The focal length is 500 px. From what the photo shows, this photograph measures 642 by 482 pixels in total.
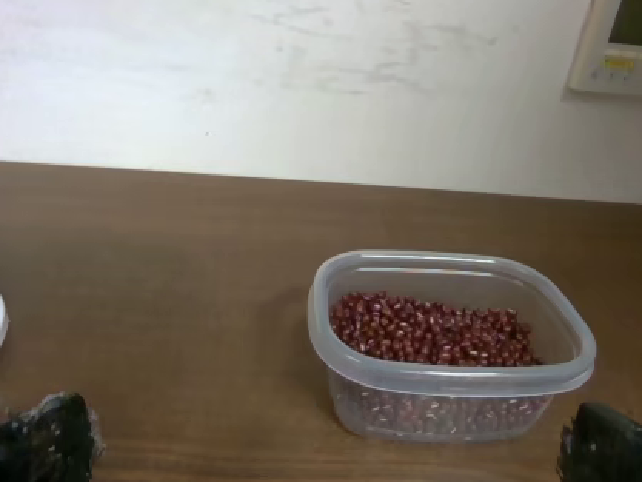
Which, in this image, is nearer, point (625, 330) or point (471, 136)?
point (625, 330)

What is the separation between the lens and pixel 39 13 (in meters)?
0.528

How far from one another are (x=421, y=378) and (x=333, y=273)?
0.097 m

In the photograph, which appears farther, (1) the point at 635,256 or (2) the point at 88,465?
(1) the point at 635,256

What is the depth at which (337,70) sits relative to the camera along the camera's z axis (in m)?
0.567

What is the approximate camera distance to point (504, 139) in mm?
614

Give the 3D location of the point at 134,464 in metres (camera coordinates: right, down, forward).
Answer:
(-0.100, 0.121, 0.272)

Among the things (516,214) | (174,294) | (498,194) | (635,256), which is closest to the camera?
(174,294)

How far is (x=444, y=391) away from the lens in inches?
9.74

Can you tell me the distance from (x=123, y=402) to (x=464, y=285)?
233 mm

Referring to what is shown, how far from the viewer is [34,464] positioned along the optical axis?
79 mm

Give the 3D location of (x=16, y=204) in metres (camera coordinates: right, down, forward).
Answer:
(-0.311, -0.038, 0.515)

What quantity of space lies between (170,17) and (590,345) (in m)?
0.502

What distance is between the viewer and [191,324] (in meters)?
0.376

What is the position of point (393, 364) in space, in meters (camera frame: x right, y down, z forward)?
(0.037, 0.062, 0.250)

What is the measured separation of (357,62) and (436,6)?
0.102 meters

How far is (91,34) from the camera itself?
53.9 centimetres

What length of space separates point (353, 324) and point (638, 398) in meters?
0.215

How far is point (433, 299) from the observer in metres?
0.348

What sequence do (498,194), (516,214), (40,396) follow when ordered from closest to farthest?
(40,396) < (516,214) < (498,194)

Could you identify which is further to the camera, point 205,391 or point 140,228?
point 140,228

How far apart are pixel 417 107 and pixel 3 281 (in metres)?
0.455

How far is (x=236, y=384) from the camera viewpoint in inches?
12.92
